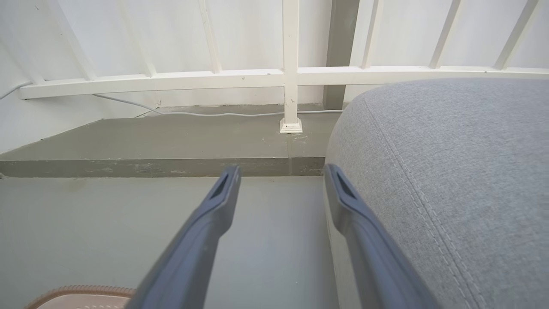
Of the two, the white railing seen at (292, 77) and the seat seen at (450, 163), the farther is the white railing.
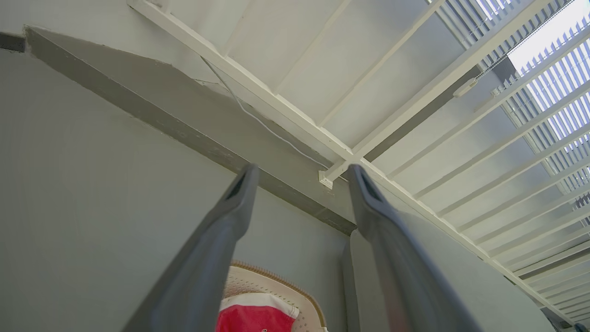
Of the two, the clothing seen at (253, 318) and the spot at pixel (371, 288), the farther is the spot at pixel (371, 288).
